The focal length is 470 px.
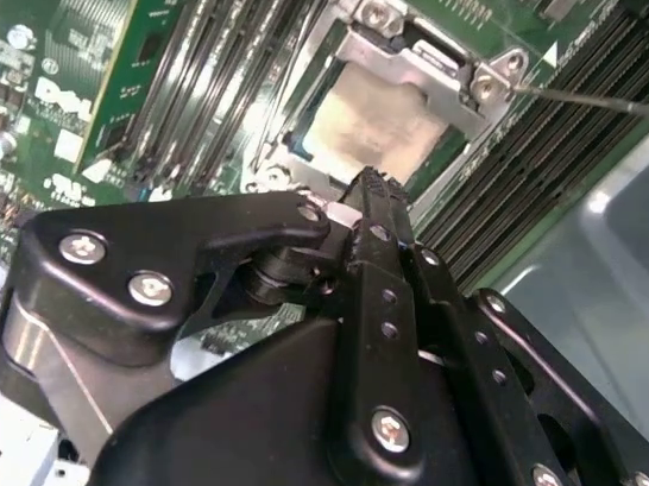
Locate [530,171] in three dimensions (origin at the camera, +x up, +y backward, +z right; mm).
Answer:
(28, -182, 81)

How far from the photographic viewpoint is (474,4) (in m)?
0.150

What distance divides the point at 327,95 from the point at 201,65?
0.045 m

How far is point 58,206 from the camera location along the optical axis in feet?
0.660

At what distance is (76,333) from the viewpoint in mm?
67

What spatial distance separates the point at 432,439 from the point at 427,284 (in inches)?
1.72

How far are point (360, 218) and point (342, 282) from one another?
0.029m

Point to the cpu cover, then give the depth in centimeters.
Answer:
[422,65], 15.6 centimeters

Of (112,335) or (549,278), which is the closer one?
(112,335)

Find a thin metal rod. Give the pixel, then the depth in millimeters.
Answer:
[605,99], 165 millimeters

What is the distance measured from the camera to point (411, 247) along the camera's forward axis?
0.129 metres

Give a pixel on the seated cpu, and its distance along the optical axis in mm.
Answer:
[367,122], 167 mm

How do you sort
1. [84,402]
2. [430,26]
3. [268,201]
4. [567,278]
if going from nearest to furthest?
[84,402] → [268,201] → [430,26] → [567,278]

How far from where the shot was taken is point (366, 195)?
144mm

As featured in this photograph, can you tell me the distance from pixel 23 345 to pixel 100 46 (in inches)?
5.02

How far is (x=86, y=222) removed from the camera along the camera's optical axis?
75mm

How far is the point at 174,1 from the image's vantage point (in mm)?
142

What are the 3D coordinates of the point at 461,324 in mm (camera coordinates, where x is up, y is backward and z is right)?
(-17, -95, 28)

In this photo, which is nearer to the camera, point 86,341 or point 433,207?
point 86,341

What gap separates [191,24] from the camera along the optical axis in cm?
15.4
